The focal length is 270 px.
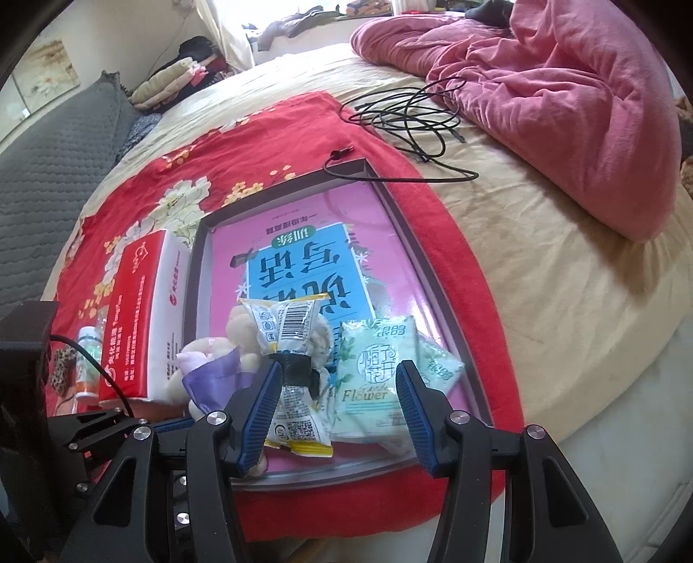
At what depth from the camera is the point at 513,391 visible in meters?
0.17

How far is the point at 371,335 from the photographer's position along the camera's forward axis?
16.5cm

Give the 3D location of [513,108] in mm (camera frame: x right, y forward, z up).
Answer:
(238, 240, 259)

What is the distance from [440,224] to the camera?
0.782 feet

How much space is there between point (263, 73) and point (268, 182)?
112.7 centimetres

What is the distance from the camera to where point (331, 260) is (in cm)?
25.8

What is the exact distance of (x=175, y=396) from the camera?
0.17 m

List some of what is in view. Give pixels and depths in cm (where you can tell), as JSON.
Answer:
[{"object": "shallow grey tray", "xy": [438, 277]}, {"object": "red flowered cloth", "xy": [260, 130], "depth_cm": 46.9}, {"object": "black cable", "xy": [403, 113]}, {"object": "pink blanket", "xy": [563, 100]}, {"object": "pink book", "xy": [390, 225], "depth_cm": 26.5}]

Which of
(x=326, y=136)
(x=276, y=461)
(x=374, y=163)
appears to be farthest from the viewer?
(x=326, y=136)

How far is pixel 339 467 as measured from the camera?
16.5 centimetres

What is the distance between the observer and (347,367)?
0.16 metres

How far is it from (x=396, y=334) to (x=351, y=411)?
0.176 feet

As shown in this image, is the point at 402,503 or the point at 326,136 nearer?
the point at 402,503

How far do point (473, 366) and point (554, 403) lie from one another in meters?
0.10

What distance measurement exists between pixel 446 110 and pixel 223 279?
0.51 m

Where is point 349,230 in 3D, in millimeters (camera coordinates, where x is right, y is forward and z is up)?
(9, 273, 69)

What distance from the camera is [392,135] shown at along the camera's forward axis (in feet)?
1.19

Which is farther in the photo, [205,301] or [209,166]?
[209,166]
